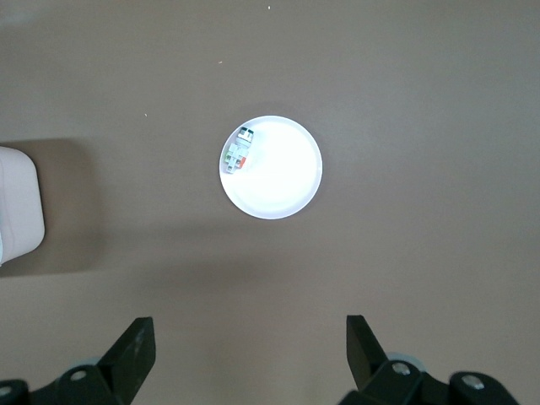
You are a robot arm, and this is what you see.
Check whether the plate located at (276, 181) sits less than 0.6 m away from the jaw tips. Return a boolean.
True

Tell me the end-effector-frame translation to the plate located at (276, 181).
0.023 m right; 0.049 m up; 0.444 m forward

